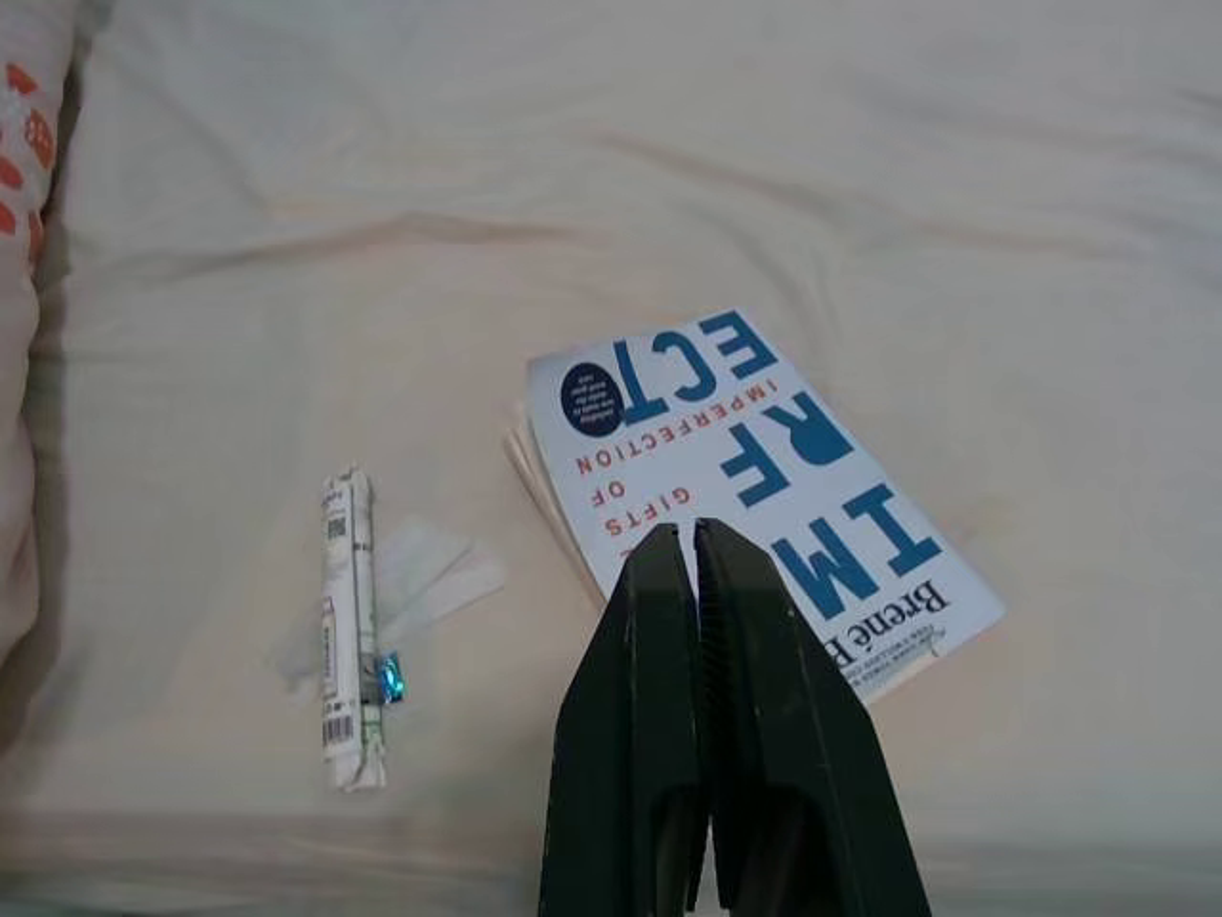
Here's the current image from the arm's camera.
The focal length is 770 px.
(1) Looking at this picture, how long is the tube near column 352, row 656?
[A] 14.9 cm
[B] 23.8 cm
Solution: A
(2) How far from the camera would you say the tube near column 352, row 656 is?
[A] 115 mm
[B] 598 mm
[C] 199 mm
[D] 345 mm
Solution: D
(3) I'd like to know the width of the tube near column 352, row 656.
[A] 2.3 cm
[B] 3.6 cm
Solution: A
